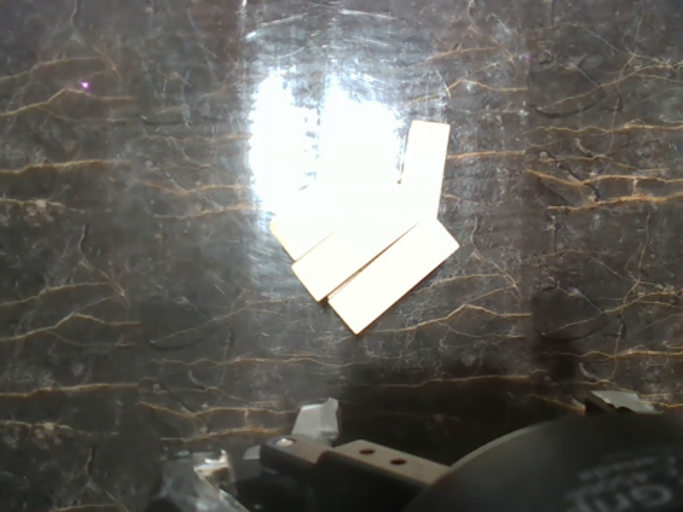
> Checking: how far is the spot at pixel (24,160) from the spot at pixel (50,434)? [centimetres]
18.1
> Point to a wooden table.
No wooden table visible
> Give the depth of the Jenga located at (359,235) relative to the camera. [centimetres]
35.2
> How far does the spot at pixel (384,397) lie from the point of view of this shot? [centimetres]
42.4
